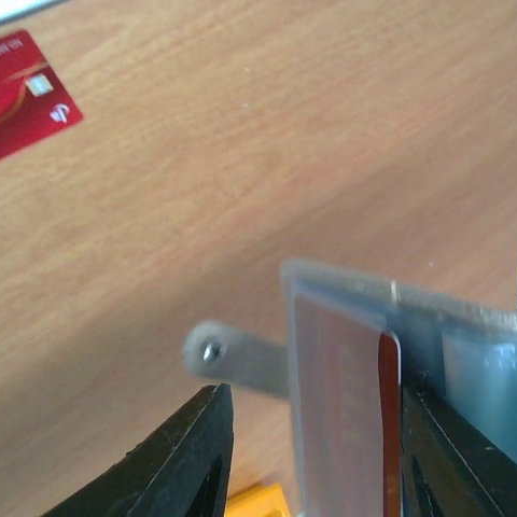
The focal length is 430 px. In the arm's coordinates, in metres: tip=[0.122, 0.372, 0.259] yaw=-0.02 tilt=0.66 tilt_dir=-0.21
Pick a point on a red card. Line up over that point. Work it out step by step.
Red card: pixel (23, 105)
Going straight down, the gripper lands at: (79, 139)
Gap right in the image: about -0.023 m
Gap up in the image: about 0.024 m
Image right, in the arm's axes = (cos(yaw), sin(yaw)) = (cos(-0.02), sin(-0.02)) = (1.000, -0.020)
Image up, in the arm's axes = (-sin(yaw), cos(yaw)) = (0.020, 1.000)
Move = gap right * image right + gap up * image up = -0.023 * (1.000, -0.020) + 0.024 * (0.020, 1.000) = (-0.023, 0.024) m
Goal = tip + move = (0.122, 0.372) + (-0.023, 0.024) = (0.099, 0.396) m
Length of the move = sqrt((-0.023)^2 + 0.024^2) = 0.033 m
Lined up before moving (within 0.02 m)? 0.033 >= 0.02, so no
